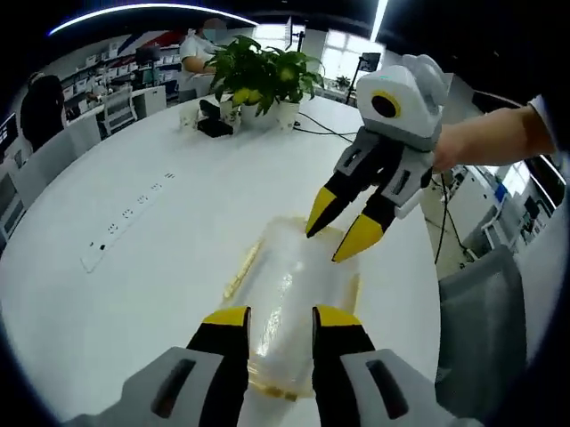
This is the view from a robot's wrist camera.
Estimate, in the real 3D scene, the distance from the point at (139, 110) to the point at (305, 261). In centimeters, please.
339.7 cm.
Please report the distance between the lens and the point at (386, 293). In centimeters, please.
24.0 cm.
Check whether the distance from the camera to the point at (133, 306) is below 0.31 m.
Yep.
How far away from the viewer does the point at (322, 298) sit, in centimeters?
22.5 cm.
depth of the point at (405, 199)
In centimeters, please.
12.5 cm.
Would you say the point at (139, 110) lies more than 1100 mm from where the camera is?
Yep.
